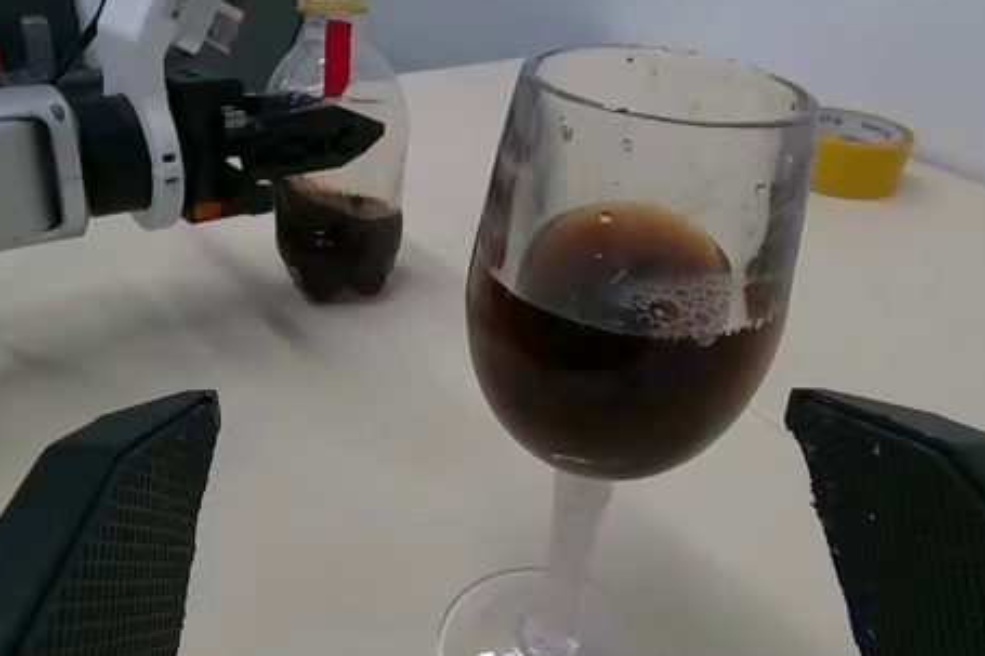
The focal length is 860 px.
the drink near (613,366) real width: 5.9 cm
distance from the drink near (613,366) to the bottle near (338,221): 25.0 cm
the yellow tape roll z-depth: 56.5 cm
